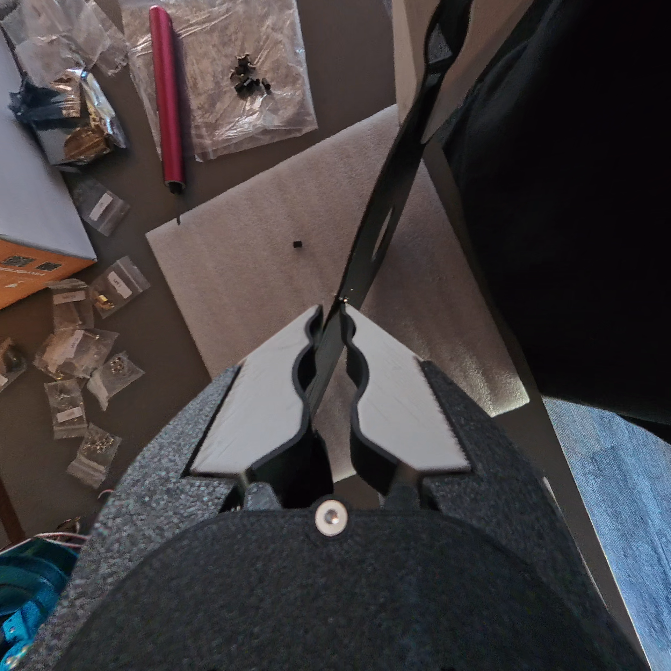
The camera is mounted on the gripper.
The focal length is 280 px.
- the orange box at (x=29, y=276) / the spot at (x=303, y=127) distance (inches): 11.9
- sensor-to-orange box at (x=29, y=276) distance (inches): 10.6
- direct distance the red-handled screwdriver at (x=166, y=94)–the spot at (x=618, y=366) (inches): 17.5
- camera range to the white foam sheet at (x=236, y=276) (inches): 11.3
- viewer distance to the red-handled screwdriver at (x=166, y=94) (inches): 10.6
